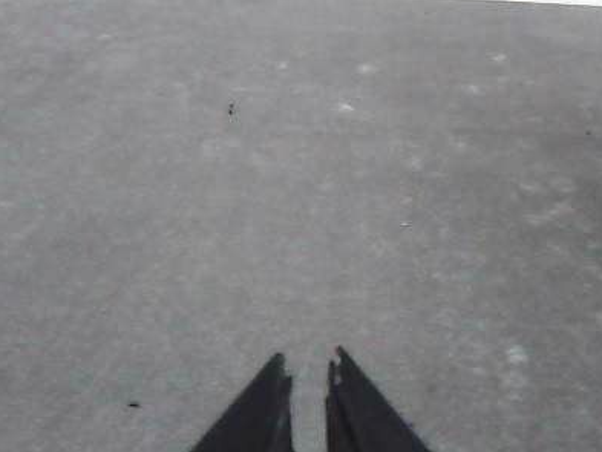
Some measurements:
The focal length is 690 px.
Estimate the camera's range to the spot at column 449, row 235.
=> 35.7 centimeters
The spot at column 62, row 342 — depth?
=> 28.3 centimeters
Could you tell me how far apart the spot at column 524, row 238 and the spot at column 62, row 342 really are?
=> 22.8 centimeters
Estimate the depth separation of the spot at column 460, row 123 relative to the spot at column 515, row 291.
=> 14.4 centimeters
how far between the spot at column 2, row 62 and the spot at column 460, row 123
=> 33.4 centimeters
